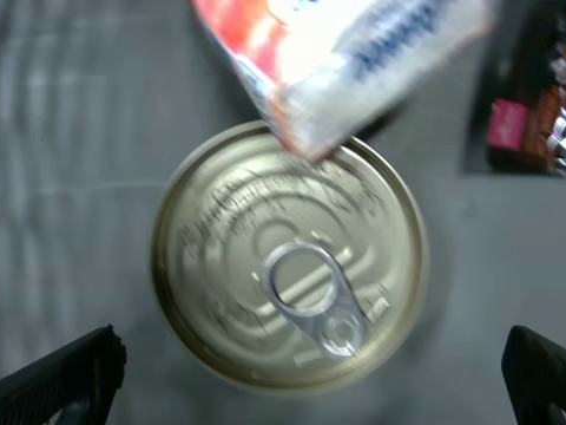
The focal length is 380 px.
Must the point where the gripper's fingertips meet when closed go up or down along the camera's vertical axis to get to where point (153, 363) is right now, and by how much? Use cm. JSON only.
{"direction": "down", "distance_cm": 2.2}

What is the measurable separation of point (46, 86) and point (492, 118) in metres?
0.15

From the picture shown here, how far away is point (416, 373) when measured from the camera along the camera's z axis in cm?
13.7

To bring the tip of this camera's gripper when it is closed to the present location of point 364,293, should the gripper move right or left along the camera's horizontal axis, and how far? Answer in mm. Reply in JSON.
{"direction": "right", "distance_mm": 23}

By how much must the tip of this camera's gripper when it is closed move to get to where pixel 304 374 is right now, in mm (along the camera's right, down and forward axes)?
(1, 25, 43)

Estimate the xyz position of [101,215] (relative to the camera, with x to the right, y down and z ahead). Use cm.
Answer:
(-6.5, 0.1, 14.3)

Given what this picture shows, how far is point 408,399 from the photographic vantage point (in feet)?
0.46

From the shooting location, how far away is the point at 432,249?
13.2cm

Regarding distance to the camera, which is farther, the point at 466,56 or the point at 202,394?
the point at 202,394

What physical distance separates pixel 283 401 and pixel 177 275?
61 mm

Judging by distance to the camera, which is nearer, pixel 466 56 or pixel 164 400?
pixel 466 56

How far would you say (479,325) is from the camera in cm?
13.4

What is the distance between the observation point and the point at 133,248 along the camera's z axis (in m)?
0.14

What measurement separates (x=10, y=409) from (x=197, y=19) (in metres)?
0.12

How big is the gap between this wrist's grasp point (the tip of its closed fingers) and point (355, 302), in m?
0.05

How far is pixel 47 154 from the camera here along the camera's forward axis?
14.3cm

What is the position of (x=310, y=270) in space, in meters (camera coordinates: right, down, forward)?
(0.010, 0.021, 0.137)

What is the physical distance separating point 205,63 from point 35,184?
0.08 meters

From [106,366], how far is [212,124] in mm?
81

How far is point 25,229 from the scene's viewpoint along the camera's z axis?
14.6cm

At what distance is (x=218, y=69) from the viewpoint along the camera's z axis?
133 millimetres

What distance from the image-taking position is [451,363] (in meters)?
0.14

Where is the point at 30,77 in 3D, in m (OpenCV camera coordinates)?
(-0.088, -0.047, 0.140)

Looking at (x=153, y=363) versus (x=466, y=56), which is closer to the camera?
(x=466, y=56)

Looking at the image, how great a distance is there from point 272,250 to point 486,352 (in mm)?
87
